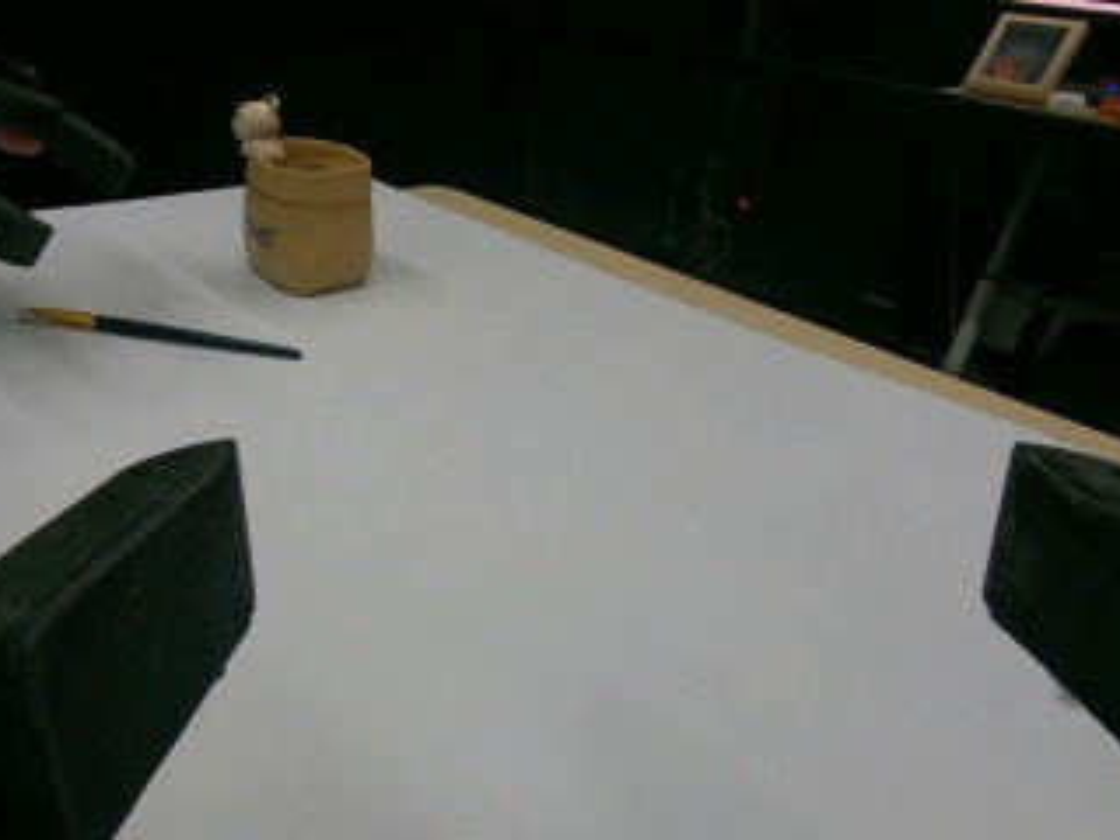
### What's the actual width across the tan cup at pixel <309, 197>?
7.1 cm.

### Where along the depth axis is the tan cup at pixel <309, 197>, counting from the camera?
43.1 cm.

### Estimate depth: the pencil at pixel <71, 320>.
39.3 cm.

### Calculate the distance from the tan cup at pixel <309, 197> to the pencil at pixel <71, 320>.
14.0 cm.

